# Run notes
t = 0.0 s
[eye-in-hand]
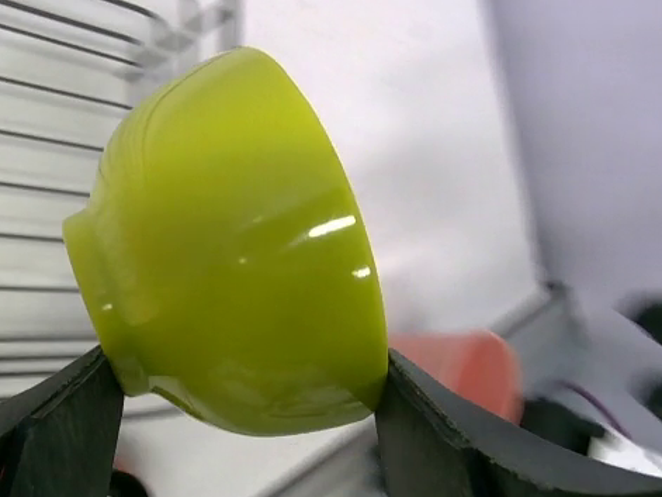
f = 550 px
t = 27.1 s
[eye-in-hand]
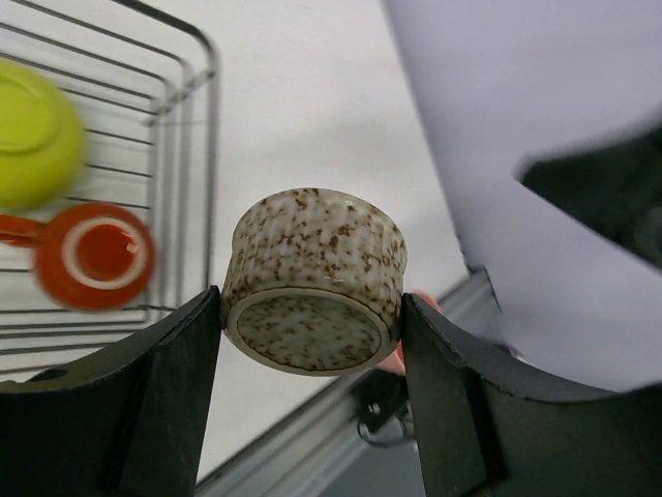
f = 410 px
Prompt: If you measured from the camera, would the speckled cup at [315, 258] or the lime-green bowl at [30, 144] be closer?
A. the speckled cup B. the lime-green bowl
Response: A. the speckled cup

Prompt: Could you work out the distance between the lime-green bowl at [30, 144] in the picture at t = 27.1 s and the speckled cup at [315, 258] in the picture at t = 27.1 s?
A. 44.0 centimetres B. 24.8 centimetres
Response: B. 24.8 centimetres

